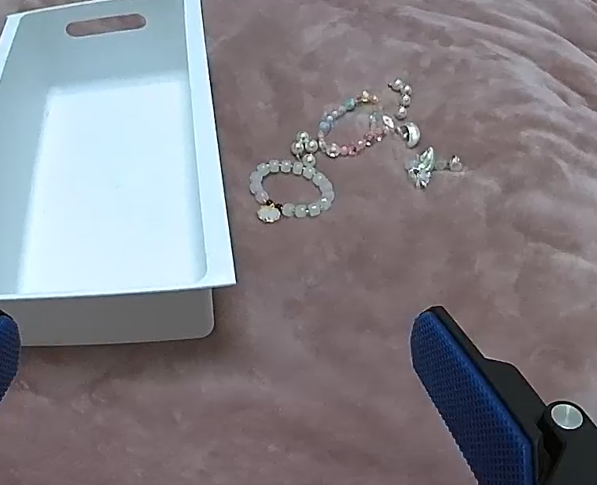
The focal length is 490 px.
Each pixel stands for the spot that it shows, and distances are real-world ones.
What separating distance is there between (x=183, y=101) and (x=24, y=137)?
0.519ft

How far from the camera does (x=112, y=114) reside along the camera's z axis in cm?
43.2

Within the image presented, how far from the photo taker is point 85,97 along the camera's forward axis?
0.441 m

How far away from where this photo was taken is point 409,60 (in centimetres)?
48.6

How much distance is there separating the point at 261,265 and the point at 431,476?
198 mm

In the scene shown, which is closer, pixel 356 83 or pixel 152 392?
pixel 152 392

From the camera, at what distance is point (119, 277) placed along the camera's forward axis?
1.160 feet

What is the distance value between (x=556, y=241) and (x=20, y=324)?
397 millimetres

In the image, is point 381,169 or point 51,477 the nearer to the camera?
point 51,477

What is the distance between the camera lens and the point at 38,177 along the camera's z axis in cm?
38.7

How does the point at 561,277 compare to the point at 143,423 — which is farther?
the point at 561,277

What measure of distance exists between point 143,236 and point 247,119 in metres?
0.148

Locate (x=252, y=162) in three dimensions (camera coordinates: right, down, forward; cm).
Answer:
(-3.9, -6.9, 41.1)

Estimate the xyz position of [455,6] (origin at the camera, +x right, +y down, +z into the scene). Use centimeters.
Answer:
(21.3, -29.1, 54.6)

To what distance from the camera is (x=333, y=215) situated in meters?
0.384

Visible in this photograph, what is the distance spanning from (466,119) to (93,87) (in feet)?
1.232

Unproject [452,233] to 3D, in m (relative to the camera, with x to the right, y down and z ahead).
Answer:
(0.122, -0.005, 0.368)

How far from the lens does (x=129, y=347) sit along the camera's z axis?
0.331 metres

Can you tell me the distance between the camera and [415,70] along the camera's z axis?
1.572ft

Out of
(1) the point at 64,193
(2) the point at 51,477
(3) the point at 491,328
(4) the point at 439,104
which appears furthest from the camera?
(4) the point at 439,104

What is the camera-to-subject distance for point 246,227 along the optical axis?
379mm

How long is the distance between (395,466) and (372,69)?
37.5cm

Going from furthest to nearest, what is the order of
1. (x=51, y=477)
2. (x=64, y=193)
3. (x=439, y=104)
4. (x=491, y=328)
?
(x=439, y=104)
(x=64, y=193)
(x=491, y=328)
(x=51, y=477)
